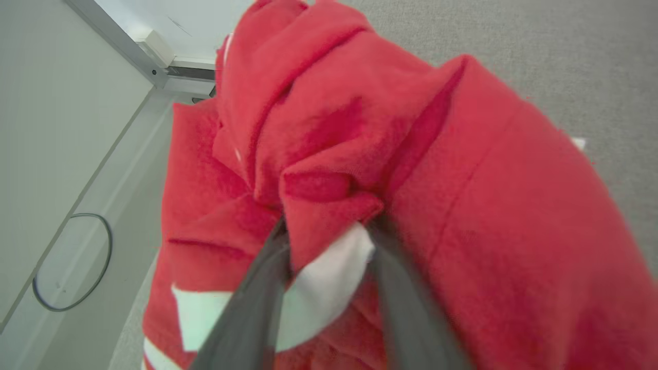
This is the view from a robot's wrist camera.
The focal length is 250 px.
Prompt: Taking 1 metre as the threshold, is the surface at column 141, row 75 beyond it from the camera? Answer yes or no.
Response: No.

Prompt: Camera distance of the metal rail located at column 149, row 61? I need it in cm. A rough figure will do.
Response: 65 centimetres.

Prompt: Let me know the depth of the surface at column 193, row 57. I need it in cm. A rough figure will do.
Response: 62 centimetres.

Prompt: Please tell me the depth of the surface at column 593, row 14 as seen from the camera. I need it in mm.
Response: 158 millimetres.

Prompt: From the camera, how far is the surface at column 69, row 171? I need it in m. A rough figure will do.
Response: 0.55 metres.

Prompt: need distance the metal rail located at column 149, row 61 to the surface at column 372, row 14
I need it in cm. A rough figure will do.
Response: 71 centimetres.

